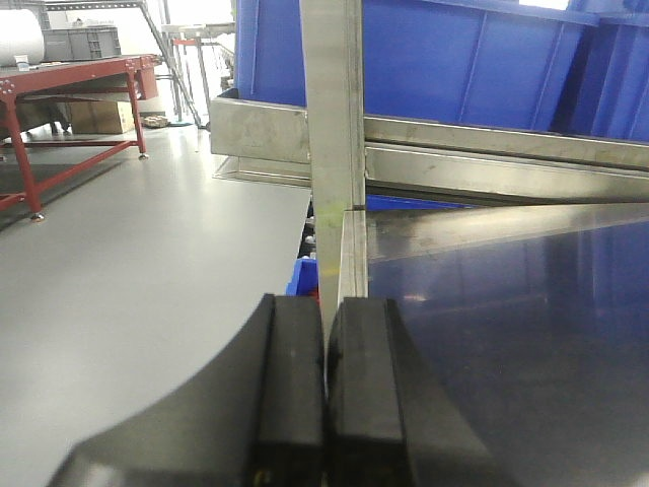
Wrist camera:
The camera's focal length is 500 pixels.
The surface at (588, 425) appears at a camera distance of 27.4 cm.
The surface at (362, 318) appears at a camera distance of 10.2 cm.
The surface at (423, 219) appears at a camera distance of 54.3 cm.
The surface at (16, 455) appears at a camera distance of 129.7 cm.
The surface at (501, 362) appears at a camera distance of 31.7 cm.
